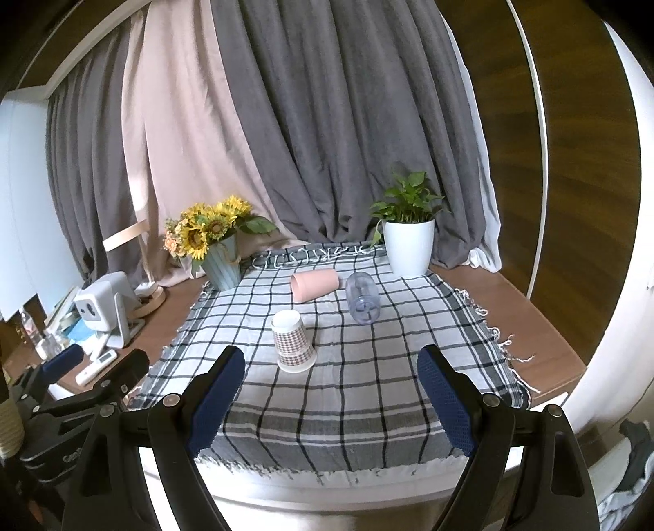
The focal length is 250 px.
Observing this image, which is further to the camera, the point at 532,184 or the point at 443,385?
the point at 532,184

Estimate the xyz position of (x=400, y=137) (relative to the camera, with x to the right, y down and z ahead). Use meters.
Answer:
(0.193, -0.391, 0.591)

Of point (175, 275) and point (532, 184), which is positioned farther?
point (175, 275)

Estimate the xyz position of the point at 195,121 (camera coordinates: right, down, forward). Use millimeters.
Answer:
(-434, -512, 606)

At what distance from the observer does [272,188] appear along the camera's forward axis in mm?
790

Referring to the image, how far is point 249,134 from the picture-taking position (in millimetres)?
677

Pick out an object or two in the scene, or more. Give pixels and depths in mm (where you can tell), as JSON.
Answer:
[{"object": "plaid cloth", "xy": [368, 388], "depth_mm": 362}, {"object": "sunflower vase", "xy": [223, 266], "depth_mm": 700}, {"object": "clear plastic cup", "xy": [363, 303]}, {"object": "projector", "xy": [102, 302]}, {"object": "checked paper cup", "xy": [292, 342], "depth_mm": 395}, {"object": "pink cup", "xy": [315, 285], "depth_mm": 599}]

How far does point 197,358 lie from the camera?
468mm

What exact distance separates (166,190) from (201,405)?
2.861 ft

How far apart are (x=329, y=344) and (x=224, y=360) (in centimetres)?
38.5

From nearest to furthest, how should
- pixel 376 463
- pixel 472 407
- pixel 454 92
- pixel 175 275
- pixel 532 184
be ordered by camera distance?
pixel 472 407 < pixel 376 463 < pixel 532 184 < pixel 454 92 < pixel 175 275

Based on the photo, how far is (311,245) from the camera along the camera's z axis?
32.94 inches

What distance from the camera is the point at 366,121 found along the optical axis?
64.0 cm

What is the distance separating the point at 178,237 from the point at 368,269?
54.2 cm

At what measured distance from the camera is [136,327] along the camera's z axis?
581mm

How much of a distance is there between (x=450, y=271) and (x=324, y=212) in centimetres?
42.4

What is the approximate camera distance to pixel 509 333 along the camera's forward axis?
400 millimetres

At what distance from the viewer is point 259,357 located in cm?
45.8
